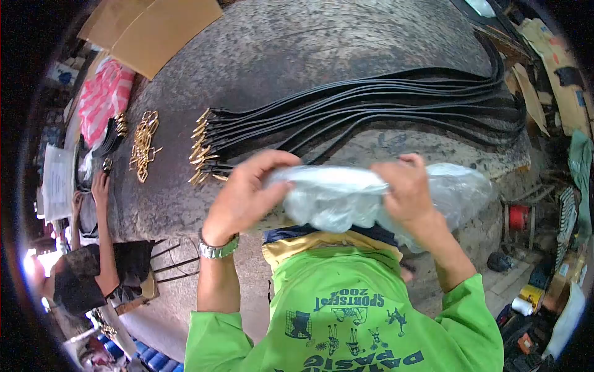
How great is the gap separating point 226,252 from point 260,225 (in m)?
0.138

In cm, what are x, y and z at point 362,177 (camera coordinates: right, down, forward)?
(6.9, -2.1, 27.0)

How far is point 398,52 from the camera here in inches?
12.85

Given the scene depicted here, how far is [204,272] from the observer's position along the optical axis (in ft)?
0.763

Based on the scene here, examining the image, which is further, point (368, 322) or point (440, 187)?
point (440, 187)

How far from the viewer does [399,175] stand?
248mm

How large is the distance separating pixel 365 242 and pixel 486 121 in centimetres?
44.3

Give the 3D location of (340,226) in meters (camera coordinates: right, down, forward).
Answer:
(0.042, 0.056, 0.303)

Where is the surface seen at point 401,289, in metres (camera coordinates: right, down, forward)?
(0.190, 0.211, 0.342)

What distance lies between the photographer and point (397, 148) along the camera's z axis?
0.334 meters

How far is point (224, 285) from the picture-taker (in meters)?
0.246

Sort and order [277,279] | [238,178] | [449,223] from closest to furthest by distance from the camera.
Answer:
[238,178], [449,223], [277,279]

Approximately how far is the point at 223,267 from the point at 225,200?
0.343 feet

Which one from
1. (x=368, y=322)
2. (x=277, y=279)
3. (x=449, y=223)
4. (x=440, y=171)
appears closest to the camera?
(x=368, y=322)

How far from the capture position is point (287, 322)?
0.244 metres

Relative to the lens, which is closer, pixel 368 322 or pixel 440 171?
pixel 368 322

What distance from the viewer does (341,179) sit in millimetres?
270

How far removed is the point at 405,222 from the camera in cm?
25.7

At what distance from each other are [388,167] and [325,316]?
253 mm

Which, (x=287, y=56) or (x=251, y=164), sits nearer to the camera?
(x=251, y=164)

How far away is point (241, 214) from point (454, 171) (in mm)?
359

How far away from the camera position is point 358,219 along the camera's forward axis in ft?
0.986

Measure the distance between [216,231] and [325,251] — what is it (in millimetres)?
292
